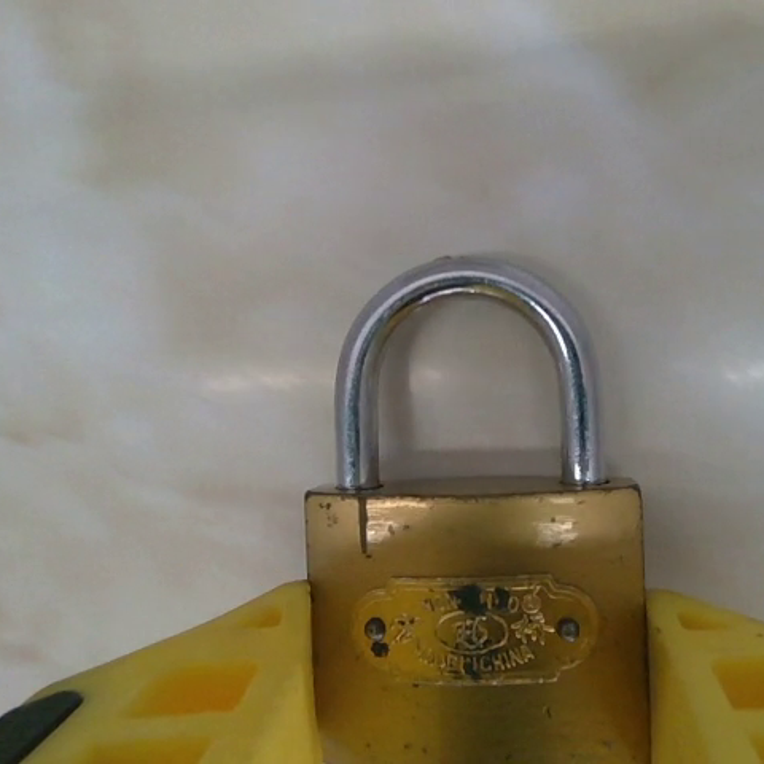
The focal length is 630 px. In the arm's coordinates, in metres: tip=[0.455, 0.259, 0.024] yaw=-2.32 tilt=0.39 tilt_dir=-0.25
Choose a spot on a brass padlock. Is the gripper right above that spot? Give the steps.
Brass padlock: at (478, 611)
Spot straight below the gripper: (470, 625)
Offset right in the image: about 0.003 m
Offset up in the image: about 0.006 m
Image right, in the arm's axes = (cos(yaw), sin(yaw)) = (cos(-2.32), sin(-2.32)) = (-0.681, -0.732)
Image up, in the arm's axes = (-sin(yaw), cos(yaw)) = (0.732, -0.681)
Move = offset right * image right + offset up * image up = 0.003 * (-0.681, -0.732) + 0.006 * (0.732, -0.681) = (0.002, -0.006) m
New position = tip + move = (0.455, 0.259) + (0.002, -0.006) = (0.457, 0.253) m
Distance to move = sqrt(0.002^2 + (-0.006)^2) = 0.006 m
Lined up (within 0.02 m)? 0.006 < 0.02, so yes
